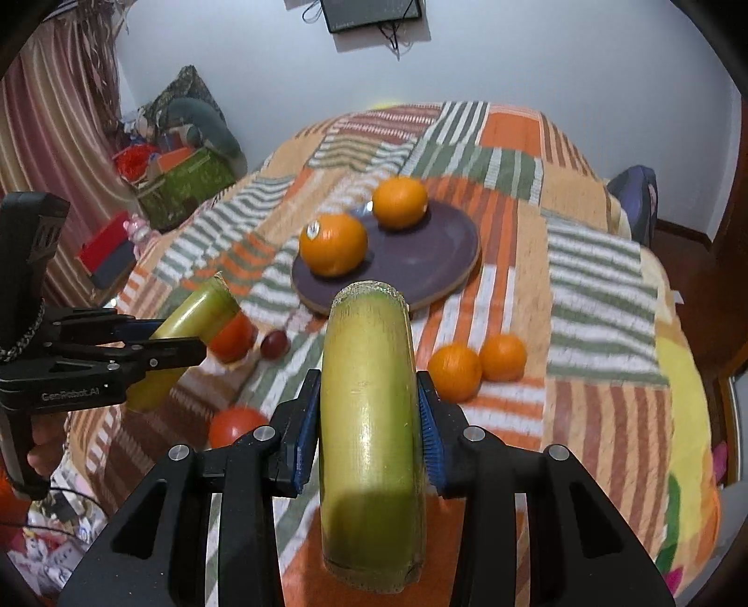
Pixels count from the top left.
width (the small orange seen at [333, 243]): 6.4 cm
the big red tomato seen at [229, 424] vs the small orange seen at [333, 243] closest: the big red tomato
